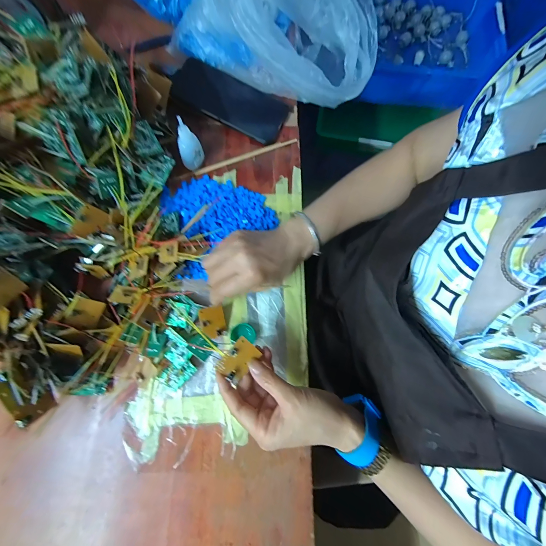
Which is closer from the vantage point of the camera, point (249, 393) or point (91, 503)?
point (249, 393)

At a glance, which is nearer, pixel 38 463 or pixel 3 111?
pixel 3 111

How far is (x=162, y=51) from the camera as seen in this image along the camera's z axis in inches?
18.14

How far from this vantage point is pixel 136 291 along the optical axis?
0.32 metres

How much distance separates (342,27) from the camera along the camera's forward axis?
41.4cm

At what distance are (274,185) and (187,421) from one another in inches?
13.51

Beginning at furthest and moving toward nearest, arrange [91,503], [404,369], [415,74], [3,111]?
1. [415,74]
2. [91,503]
3. [3,111]
4. [404,369]

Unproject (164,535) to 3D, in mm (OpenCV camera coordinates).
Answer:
(-126, 305, 312)

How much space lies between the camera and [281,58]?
13.63 inches

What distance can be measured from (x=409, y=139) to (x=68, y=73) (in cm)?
38.6

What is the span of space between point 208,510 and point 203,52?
25.30 inches

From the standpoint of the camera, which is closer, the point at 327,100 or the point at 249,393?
the point at 249,393

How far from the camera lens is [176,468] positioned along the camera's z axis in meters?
0.33

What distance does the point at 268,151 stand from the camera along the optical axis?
41.8 centimetres

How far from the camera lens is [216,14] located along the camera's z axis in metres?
0.37

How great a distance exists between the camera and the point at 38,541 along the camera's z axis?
12.09 inches

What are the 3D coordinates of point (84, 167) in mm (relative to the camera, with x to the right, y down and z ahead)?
(-224, -126, 320)

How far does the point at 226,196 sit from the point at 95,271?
198 millimetres

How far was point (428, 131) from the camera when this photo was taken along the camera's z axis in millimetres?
318

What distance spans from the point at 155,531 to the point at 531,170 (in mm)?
490

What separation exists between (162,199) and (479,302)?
39.0 centimetres

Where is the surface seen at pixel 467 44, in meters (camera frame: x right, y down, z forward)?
(0.644, -0.760, 0.891)

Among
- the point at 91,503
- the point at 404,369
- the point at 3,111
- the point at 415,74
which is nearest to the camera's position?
the point at 404,369
